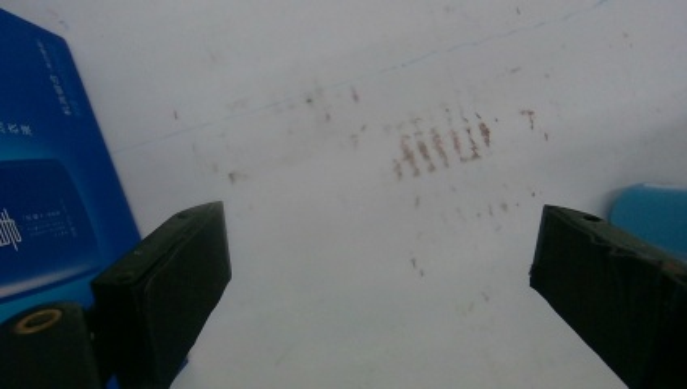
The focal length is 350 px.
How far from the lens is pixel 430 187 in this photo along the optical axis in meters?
0.251

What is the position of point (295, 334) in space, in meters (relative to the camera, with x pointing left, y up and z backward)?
(0.036, -0.104, -0.262)

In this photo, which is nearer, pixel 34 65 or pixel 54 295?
pixel 54 295

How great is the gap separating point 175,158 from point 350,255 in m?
0.143

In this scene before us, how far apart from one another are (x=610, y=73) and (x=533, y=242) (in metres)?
0.129

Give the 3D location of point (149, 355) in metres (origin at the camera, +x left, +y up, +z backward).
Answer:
(0.035, -0.029, -0.064)

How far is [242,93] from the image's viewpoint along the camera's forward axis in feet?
0.800

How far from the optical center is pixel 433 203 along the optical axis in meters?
0.252

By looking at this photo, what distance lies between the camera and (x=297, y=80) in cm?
24.3

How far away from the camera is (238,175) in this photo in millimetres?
250

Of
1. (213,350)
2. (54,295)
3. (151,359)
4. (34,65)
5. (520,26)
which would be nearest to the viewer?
(151,359)

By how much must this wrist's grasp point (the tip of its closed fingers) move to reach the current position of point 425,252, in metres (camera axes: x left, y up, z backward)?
(-0.050, -0.034, -0.142)

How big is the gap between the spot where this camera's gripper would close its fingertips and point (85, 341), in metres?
0.079

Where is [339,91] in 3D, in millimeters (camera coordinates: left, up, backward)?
(3, 72, -244)

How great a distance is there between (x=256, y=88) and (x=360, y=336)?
19.5 centimetres

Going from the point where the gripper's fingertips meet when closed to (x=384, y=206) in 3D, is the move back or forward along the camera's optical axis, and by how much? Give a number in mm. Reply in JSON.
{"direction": "forward", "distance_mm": 139}

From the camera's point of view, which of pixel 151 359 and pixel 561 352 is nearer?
pixel 151 359

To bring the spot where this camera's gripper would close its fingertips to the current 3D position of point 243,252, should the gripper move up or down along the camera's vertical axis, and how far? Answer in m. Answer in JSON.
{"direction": "down", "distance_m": 0.034}

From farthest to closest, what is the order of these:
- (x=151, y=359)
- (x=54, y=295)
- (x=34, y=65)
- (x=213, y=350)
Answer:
(x=213, y=350) > (x=34, y=65) > (x=54, y=295) > (x=151, y=359)

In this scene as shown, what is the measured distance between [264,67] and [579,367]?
322 millimetres

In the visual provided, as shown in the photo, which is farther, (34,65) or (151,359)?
(34,65)

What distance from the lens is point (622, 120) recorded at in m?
0.247

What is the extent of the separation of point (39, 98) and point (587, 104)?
349mm

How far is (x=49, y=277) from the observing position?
0.564 ft

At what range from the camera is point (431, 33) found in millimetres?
240

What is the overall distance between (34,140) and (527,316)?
33.5 centimetres

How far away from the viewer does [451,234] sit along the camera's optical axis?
10.02 inches
